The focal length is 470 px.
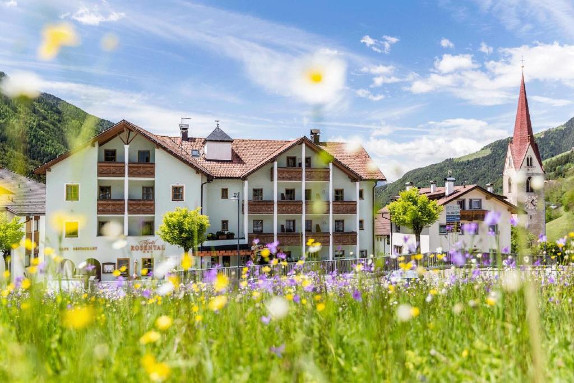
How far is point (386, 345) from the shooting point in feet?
9.18

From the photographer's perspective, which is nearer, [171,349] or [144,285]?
[171,349]

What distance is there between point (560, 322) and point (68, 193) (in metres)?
31.3

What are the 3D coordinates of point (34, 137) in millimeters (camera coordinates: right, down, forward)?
(-1663, -354, 3066)

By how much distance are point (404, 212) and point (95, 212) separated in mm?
23381

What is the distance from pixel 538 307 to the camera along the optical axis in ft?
12.8

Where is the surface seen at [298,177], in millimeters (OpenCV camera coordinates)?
(843, -1028, 34156)

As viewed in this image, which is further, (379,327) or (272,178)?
(272,178)

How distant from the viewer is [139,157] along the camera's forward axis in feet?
105

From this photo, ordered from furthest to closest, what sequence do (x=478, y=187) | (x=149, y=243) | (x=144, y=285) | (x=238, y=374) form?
(x=478, y=187) → (x=149, y=243) → (x=144, y=285) → (x=238, y=374)

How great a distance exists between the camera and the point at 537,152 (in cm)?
7250

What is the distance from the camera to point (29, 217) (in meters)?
35.3

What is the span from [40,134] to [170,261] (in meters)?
1.36

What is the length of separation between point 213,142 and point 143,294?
1269 inches

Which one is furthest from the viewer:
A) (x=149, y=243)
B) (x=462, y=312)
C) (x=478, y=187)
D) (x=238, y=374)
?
(x=478, y=187)

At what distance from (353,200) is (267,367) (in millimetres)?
33798

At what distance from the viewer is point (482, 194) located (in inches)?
1710

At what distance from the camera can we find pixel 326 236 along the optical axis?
3416 centimetres

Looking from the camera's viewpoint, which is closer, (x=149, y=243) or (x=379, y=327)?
(x=379, y=327)

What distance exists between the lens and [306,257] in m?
4.81

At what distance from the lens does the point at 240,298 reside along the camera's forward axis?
4371mm

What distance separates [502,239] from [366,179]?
12.8 metres

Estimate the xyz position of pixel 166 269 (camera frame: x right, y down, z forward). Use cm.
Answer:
(-87, 56, 334)
